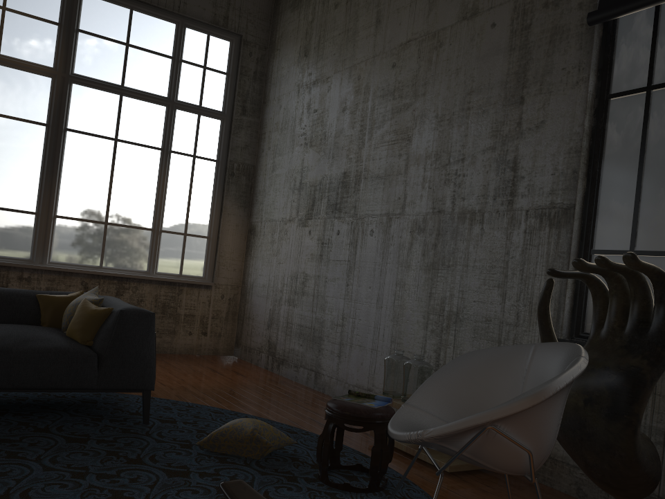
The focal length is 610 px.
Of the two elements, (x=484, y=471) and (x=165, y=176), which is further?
(x=165, y=176)

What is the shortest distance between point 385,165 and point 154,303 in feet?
12.0

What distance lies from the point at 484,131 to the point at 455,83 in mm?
609

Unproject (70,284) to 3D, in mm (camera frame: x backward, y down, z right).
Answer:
(-7262, 420, -3108)

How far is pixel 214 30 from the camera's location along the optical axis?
323 inches

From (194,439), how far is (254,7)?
6310 mm

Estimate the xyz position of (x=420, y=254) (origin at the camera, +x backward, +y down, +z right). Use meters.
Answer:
(-5.37, 0.04, 0.77)

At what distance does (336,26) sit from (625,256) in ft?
16.5

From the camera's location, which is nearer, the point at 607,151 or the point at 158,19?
the point at 607,151

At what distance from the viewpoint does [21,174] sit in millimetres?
7033

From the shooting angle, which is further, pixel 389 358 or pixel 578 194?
pixel 389 358

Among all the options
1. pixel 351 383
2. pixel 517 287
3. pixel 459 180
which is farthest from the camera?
pixel 351 383

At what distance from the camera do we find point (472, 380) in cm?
300

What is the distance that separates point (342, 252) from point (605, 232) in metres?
2.93

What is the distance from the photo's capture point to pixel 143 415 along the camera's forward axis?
438 centimetres

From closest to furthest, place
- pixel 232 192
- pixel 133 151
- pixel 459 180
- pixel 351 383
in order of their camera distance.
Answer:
pixel 459 180 → pixel 351 383 → pixel 133 151 → pixel 232 192

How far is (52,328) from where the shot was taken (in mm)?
4575

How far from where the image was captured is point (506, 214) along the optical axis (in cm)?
461

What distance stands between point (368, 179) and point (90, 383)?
3.28 m

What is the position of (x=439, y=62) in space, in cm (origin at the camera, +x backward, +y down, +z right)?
(-548, -165, 94)

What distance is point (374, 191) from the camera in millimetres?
6072

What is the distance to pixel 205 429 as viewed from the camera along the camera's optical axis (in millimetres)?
4424

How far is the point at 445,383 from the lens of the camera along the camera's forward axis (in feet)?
9.92
